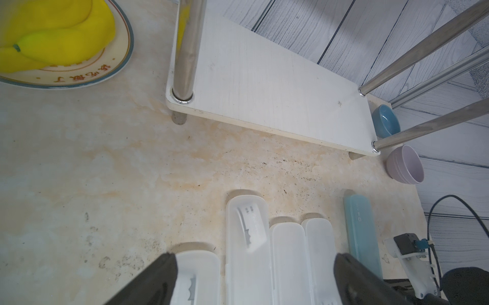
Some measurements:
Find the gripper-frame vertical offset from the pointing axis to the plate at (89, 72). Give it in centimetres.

8.5 cm up

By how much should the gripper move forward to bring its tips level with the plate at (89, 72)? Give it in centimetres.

Roughly 20.6 cm

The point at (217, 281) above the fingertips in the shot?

No

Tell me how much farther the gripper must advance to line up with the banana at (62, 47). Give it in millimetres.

Roughly 172 mm

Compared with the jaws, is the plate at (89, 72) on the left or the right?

Left

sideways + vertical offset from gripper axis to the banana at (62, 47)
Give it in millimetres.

218 mm to the left, 110 mm up

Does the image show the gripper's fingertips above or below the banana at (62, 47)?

Below

